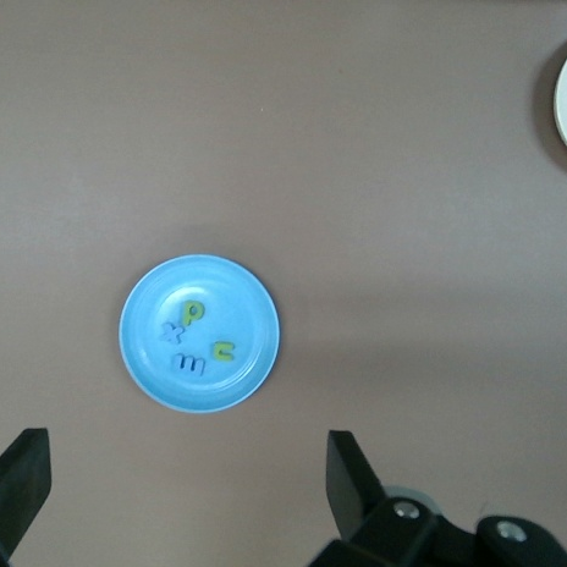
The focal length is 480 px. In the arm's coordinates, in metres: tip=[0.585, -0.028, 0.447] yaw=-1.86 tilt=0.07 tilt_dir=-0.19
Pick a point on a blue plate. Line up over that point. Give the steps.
Blue plate: at (198, 328)
Going straight down, the gripper lands at: (213, 319)
Gap right in the picture ≈ -0.019 m
Gap up in the picture ≈ -0.011 m
Picture right, in the arm's axes = (cos(yaw), sin(yaw)) = (cos(-1.86), sin(-1.86)) = (-0.285, -0.958)
Picture up, in the arm's axes = (-sin(yaw), cos(yaw)) = (0.958, -0.285)
Move = gap right × picture right + gap up × picture up = -0.019 × (-0.285, -0.958) + (-0.011) × (0.958, -0.285) = (-0.005, 0.021) m
New position = tip + move = (0.585, -0.028) + (-0.005, 0.021) = (0.580, -0.007) m
Length of the move = √((-0.005)² + 0.021²) = 0.022 m
Lined up before the move (within 0.02 m)? 0.022 ≥ 0.02, so no
